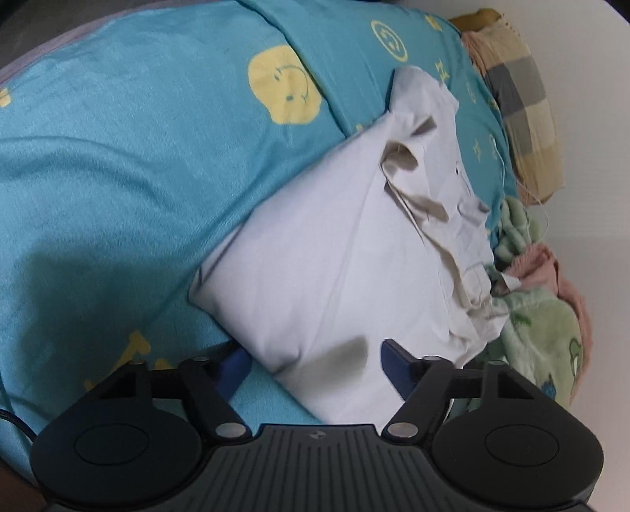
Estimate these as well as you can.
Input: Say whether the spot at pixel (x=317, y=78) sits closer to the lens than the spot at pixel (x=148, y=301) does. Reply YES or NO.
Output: NO.
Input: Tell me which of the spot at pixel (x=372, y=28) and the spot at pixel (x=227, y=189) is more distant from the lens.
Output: spot at pixel (x=372, y=28)
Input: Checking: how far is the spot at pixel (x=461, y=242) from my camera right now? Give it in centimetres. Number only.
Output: 34.5
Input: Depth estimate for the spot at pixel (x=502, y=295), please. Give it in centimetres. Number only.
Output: 53.2
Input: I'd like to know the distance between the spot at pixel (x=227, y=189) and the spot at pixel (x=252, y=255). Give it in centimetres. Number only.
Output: 4.1
